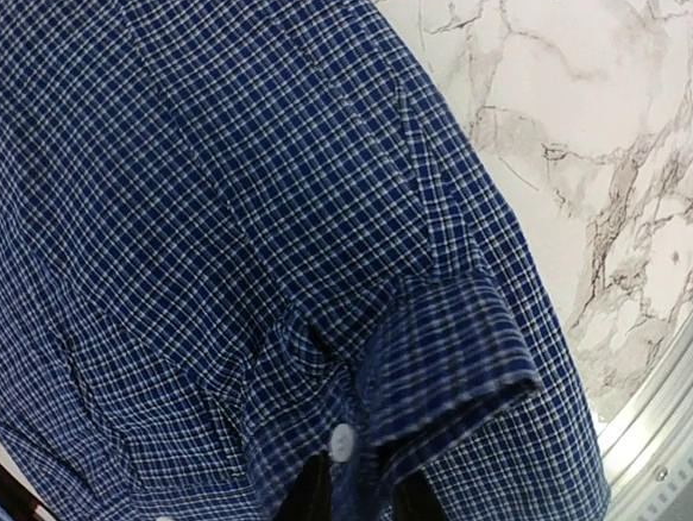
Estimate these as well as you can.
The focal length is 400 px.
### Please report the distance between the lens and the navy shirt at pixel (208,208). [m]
It's about 0.144 m away.

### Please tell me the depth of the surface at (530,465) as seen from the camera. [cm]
12.7 cm.

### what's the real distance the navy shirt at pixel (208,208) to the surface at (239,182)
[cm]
~1.6 cm

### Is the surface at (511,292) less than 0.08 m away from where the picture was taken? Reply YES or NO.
NO

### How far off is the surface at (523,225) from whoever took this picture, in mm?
Close to 158 mm.

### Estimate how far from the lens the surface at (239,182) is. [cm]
14.2 cm from the camera.

